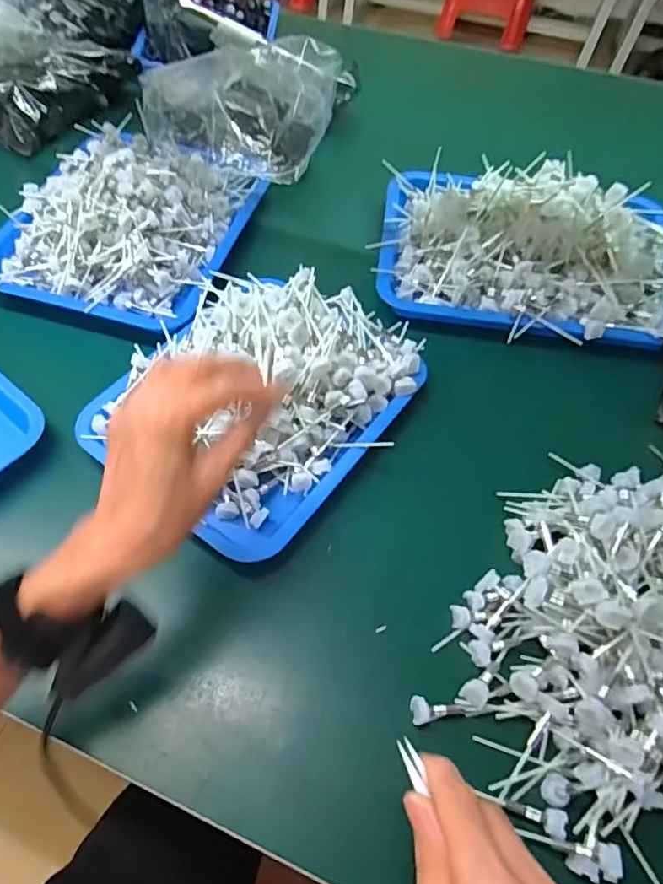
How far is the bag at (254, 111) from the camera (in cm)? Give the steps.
Opposite edges: (141, 107), (334, 107)
Physical span ≈ 24.0 cm
Apparent span = 334 − 141 = 193 px
Focal length ≈ 550 px
Depth = focal length × physical span ÷ apparent span = 550 × 24.0 ÷ 193 = 68.4 cm
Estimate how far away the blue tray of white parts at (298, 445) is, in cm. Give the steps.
Opposite edges: (398, 327), (200, 541)
Physical span ≈ 25.4 cm
Apparent span = √((398 − 200)² + (541 − 327)²) = 292 px
Depth = focal length × physical span ÷ apparent span = 550 × 25.4 ÷ 292 = 47.8 cm
